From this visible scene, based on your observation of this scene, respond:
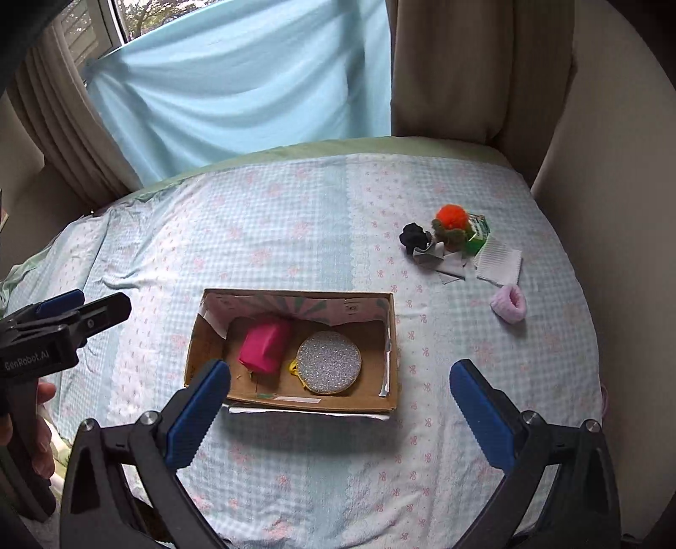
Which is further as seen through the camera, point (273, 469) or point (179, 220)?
point (179, 220)

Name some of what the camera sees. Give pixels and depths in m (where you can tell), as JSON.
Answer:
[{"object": "round glittery silver purse", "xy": [328, 362], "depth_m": 0.410}, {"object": "orange pompom", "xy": [452, 216], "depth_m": 0.469}, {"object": "bed", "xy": [296, 211], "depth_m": 0.598}, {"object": "black scrunchie", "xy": [415, 237], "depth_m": 0.470}, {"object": "lilac scrunchie", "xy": [509, 303], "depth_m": 0.383}, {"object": "open cardboard box", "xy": [203, 359]}]

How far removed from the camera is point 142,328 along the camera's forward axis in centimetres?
50.0

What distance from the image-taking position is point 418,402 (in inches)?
14.95

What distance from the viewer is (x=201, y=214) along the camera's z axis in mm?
649

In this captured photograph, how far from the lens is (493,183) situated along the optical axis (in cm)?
57.7

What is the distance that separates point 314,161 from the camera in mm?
675

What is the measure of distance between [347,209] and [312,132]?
0.58 metres

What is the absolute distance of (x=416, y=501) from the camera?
293mm

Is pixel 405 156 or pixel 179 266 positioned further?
pixel 405 156

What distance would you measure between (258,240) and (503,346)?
1.840 feet

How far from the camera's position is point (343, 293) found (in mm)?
376

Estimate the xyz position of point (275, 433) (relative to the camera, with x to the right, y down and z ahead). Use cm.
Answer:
(-10.6, 24.4, 37.8)

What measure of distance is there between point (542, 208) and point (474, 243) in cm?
55.2

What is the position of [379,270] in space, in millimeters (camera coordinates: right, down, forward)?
(79, -35, 502)

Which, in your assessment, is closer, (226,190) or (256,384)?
(256,384)

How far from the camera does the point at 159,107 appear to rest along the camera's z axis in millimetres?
689

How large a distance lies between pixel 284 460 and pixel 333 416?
0.12 metres
